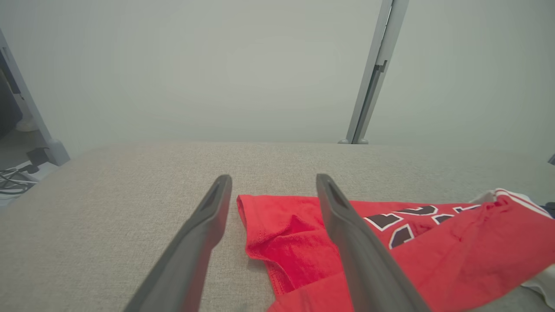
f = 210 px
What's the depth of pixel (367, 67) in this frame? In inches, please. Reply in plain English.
The scene depth at pixel (367, 67) is 24.9 inches.
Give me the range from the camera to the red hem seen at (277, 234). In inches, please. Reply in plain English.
In camera coordinates, the red hem seen at (277, 234) has a depth of 8.0 inches.
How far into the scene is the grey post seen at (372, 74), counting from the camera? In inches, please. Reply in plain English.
The grey post seen at (372, 74) has a depth from the camera of 25.6 inches.
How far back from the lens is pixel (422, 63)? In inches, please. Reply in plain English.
The z-distance from the camera to pixel (422, 63) is 24.9 inches.
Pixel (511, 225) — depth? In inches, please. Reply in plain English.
From the look of it, pixel (511, 225) is 7.5 inches from the camera.
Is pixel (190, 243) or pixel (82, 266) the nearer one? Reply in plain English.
When pixel (190, 243) and pixel (82, 266) are compared by distance to the camera, the closer is pixel (190, 243).
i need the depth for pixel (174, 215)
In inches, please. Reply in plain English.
From the look of it, pixel (174, 215) is 9.8 inches from the camera.
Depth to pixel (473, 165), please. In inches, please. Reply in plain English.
Looking through the camera, pixel (473, 165) is about 15.8 inches away.
